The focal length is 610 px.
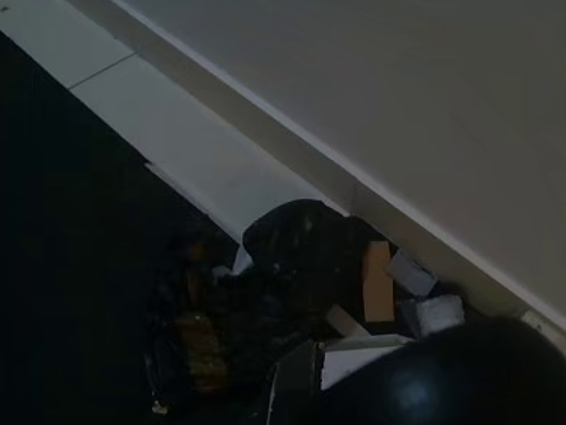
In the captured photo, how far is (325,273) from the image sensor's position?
2.605 feet

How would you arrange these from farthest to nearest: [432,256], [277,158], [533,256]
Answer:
1. [277,158]
2. [432,256]
3. [533,256]

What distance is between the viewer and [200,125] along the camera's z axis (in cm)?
102.7

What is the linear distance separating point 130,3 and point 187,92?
0.17 m

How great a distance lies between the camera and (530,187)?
652mm

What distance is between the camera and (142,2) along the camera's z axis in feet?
3.35

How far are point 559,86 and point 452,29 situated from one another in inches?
4.76

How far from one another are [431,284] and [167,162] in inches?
17.78

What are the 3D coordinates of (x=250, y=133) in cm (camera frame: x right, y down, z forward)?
(-5.1, -12.8, 100.0)

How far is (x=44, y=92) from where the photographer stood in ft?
3.43

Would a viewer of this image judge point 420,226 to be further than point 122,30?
No

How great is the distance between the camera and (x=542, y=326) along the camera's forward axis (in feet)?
2.41

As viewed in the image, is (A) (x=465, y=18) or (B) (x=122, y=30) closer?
(A) (x=465, y=18)

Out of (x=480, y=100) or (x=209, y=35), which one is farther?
(x=209, y=35)

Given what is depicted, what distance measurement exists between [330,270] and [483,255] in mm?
202

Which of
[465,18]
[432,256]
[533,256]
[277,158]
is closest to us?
[465,18]

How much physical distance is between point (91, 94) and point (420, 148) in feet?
1.94

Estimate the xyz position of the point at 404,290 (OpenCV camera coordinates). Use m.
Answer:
(0.168, 0.107, 0.822)

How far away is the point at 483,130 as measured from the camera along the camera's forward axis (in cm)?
65.2

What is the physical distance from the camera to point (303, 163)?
94.2cm

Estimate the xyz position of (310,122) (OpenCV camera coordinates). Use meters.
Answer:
(0.042, -0.129, 0.883)

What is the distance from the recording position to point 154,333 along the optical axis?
764 millimetres

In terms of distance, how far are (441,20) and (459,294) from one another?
15.17 inches
